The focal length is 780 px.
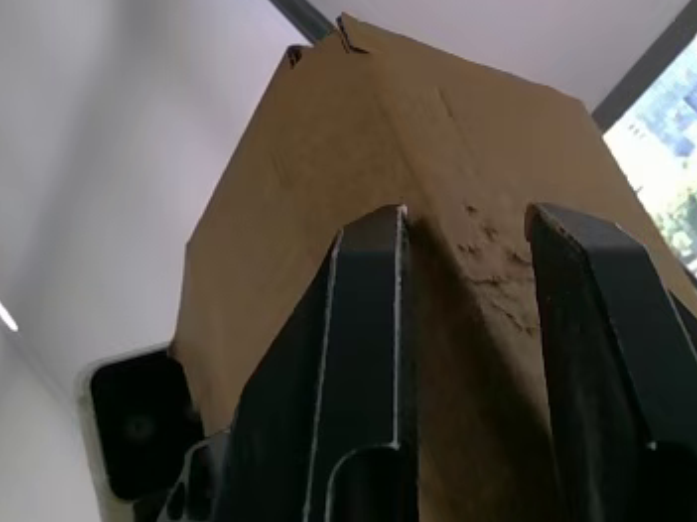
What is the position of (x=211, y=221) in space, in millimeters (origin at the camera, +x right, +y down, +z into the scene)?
(-31, -9, 185)

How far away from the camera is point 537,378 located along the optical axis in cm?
9.4

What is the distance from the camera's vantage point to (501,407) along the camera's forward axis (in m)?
0.091

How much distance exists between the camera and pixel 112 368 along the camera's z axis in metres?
0.231

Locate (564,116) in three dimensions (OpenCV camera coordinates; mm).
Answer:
(43, -29, 149)

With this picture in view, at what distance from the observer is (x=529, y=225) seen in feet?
0.325

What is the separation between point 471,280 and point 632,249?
26 millimetres

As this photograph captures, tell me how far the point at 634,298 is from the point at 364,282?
26mm

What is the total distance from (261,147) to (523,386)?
7.4cm

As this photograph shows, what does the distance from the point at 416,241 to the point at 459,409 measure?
2.4cm

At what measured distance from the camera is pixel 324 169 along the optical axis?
0.125 metres

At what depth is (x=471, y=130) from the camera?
12.3 cm

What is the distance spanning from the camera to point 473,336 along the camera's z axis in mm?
97

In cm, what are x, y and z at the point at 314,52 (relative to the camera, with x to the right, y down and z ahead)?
(-0.6, -3.7, 13.5)

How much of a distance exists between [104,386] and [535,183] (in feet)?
0.493

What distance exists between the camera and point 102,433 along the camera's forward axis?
0.222 metres

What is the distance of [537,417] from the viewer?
0.090 metres
